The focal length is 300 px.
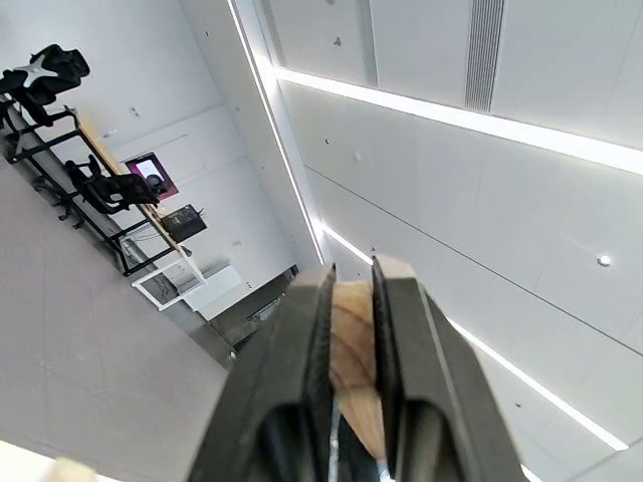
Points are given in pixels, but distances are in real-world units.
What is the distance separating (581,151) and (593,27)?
46.9 centimetres

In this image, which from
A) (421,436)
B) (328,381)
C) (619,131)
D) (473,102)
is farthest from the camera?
(473,102)

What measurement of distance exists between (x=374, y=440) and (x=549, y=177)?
1.782 m

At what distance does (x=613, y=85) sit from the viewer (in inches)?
44.55

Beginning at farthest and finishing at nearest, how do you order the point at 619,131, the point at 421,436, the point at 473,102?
the point at 473,102
the point at 619,131
the point at 421,436

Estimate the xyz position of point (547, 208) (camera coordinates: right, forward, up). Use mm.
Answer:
(1060, 1568, 249)

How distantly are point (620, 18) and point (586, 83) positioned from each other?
0.235m

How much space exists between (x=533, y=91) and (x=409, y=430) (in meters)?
1.731

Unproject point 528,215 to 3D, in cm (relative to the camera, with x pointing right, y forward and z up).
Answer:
(102.7, 166.5, 22.6)

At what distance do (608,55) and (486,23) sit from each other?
0.520m

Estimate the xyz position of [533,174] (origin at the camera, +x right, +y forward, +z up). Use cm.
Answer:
(97.0, 153.1, 41.5)

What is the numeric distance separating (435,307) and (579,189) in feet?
5.762

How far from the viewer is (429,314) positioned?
0.066 meters

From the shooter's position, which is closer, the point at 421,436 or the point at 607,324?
the point at 421,436

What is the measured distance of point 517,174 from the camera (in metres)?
1.594

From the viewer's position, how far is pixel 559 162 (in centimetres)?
141.7

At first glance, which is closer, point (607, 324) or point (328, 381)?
point (328, 381)

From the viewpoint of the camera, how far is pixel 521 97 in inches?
55.20

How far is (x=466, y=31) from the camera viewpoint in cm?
143.8

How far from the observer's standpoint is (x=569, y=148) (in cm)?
135.4

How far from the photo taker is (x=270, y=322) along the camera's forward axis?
2.69 inches

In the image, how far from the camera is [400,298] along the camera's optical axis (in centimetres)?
6.9

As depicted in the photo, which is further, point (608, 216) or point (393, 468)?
point (608, 216)
